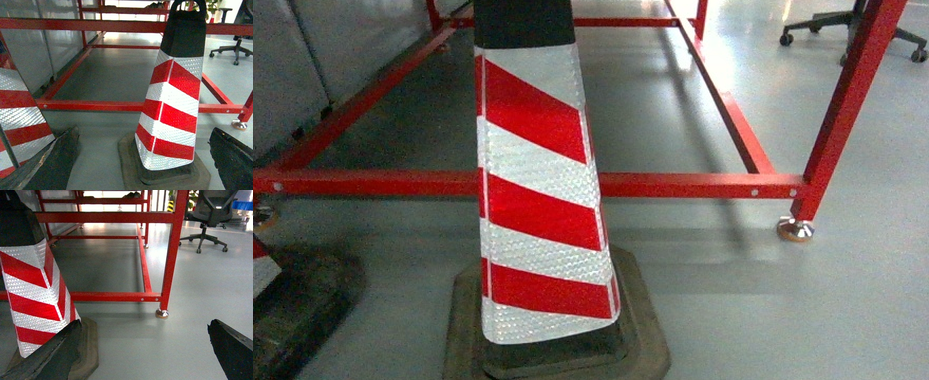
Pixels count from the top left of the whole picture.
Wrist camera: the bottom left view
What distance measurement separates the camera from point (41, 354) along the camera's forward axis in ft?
0.222

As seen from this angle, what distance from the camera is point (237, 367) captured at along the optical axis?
0.254ft

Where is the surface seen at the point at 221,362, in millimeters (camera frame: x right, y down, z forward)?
(51, 42, 88)

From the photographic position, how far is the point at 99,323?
0.894 metres

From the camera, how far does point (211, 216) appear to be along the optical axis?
5.811ft

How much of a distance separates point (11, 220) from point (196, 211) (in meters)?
1.958

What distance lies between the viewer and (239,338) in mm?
80

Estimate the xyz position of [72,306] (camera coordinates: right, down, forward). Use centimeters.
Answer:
(-24.9, 8.1, 69.8)

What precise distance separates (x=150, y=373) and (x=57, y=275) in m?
0.541

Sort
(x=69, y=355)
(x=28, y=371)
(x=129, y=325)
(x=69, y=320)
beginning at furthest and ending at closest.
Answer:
(x=129, y=325), (x=69, y=320), (x=69, y=355), (x=28, y=371)

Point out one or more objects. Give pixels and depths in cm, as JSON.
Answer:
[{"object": "office chair", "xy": [207, 214], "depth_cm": 182.1}]

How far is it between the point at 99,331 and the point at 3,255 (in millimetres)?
548

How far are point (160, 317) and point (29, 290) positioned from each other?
2.244 feet

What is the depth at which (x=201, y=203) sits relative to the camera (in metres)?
1.781

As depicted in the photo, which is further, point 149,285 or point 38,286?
point 149,285

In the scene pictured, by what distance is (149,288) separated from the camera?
94.8 centimetres

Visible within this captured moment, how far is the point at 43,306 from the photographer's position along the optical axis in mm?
526

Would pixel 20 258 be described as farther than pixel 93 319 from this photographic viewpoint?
No
